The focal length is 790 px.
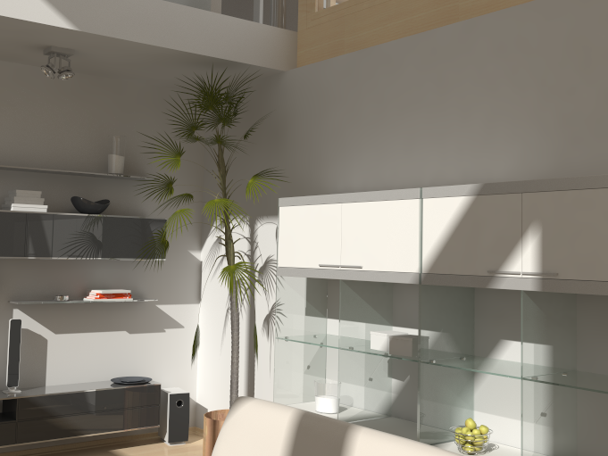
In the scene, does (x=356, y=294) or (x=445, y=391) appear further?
(x=356, y=294)

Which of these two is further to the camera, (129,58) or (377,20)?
(129,58)

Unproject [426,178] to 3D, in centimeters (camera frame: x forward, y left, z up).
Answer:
(442, -69, 28)

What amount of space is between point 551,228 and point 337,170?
1.98 meters

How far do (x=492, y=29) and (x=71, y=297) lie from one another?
348 centimetres

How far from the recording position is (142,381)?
5.87 m

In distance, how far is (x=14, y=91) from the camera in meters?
5.50

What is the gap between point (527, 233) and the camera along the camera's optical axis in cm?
339

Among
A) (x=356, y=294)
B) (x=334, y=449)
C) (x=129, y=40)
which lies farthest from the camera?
(x=129, y=40)

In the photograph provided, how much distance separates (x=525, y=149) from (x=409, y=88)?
0.92 metres

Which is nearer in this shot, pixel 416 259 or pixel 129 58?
pixel 416 259

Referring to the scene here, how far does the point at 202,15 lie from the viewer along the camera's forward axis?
16.9 ft

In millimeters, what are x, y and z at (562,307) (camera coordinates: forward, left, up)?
(3566, -1164, -358)

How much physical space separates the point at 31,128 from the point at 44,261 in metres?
0.94

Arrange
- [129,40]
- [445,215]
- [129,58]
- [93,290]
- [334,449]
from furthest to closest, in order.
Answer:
[93,290] → [129,58] → [129,40] → [445,215] → [334,449]

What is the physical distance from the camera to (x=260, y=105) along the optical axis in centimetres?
578

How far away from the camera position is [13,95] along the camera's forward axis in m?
5.49

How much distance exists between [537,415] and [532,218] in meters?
0.85

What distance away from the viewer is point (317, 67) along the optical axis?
17.2ft

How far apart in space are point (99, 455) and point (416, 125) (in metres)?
3.17

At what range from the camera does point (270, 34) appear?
215 inches

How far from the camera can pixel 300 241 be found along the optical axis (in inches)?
184

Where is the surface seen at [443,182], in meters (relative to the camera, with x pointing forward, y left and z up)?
(4.32, -0.76, 0.25)
